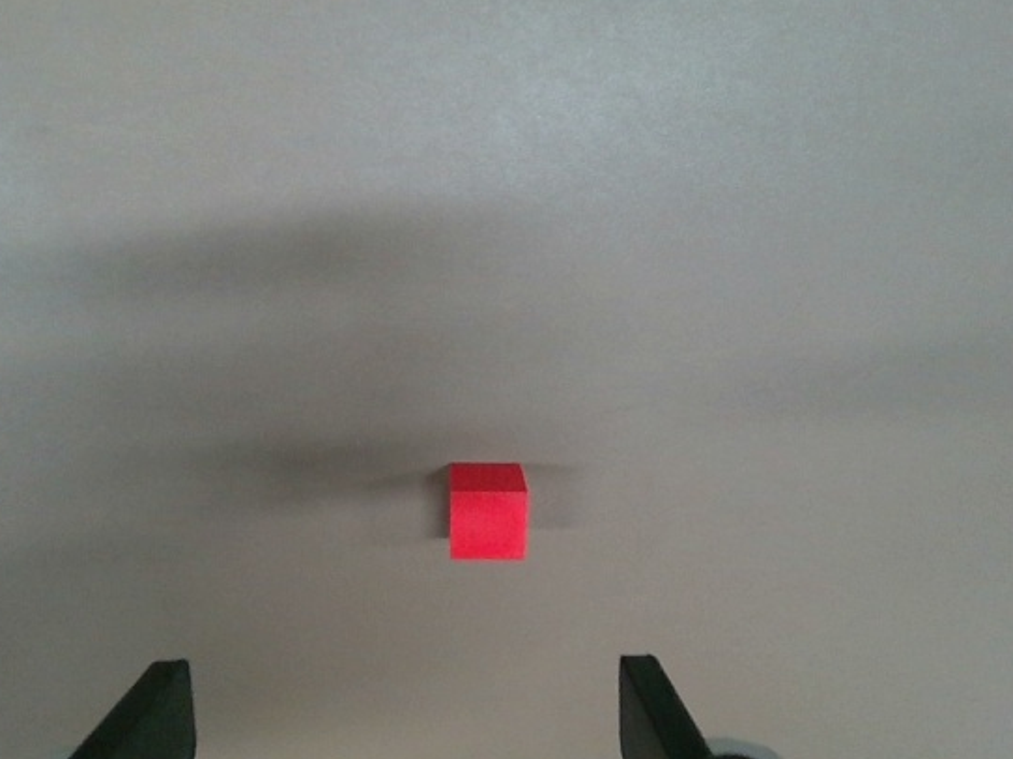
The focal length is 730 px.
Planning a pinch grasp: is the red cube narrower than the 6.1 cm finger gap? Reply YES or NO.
YES.
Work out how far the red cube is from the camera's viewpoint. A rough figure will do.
Depth: 33 cm.
